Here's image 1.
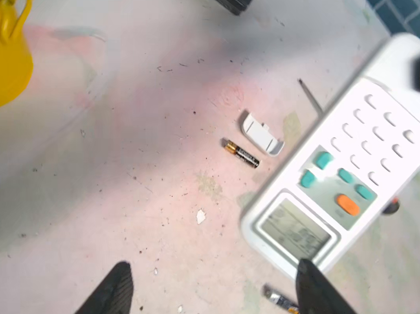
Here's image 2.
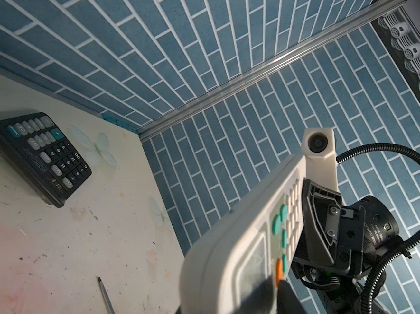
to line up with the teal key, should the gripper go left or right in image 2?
left
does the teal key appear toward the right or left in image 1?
right
